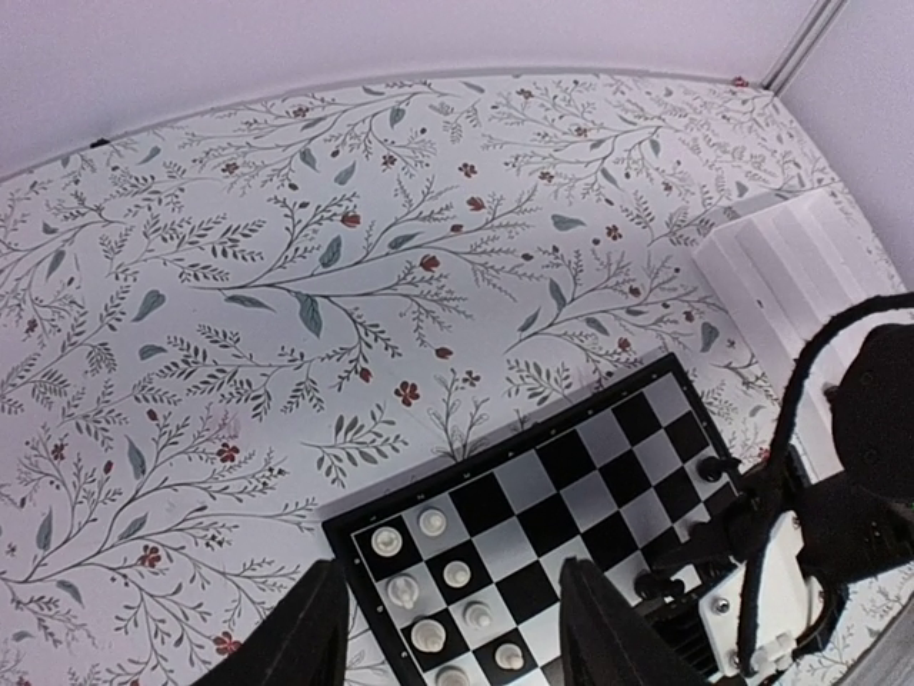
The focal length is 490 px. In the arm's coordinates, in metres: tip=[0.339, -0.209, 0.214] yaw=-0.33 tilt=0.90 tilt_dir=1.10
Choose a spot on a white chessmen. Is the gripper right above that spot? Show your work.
White chessmen: pixel (426, 635)
Going straight down, the gripper lands at: (401, 562)
Error right in the image ≈ 0.015 m
Error up in the image ≈ -0.044 m
Image right, in the arm's axes = (cos(yaw), sin(yaw)) = (cos(-0.33), sin(-0.33)) = (0.946, -0.324)
Image up, in the arm's axes = (-sin(yaw), cos(yaw)) = (0.324, 0.946)
Move = error right × image right + error up × image up = 0.015 × (0.946, -0.324) + (-0.044) × (0.324, 0.946) = (0.000, -0.046) m
New position = tip + move = (0.339, -0.209) + (0.000, -0.046) = (0.339, -0.255) m
Distance to move = √(0.000² + (-0.046)²) = 0.046 m
Lined up (within 0.02 m)? 0.046 ≥ 0.02, so no
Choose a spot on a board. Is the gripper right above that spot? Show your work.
Board: pixel (597, 485)
Going straight down, the gripper lands at: (401, 562)
Error right in the image ≈ 0.128 m
Error up in the image ≈ 0.047 m
Image right, in the arm's axes = (cos(yaw), sin(yaw)) = (cos(-0.33), sin(-0.33)) = (0.946, -0.324)
Image up, in the arm's axes = (-sin(yaw), cos(yaw)) = (0.324, 0.946)
Move = error right × image right + error up × image up = 0.128 × (0.946, -0.324) + 0.047 × (0.324, 0.946) = (0.136, 0.003) m
New position = tip + move = (0.339, -0.209) + (0.136, 0.003) = (0.475, -0.206) m
Distance to move = √(0.136² + 0.003²) = 0.136 m
Lined up (within 0.02 m)? 0.136 ≥ 0.02, so no
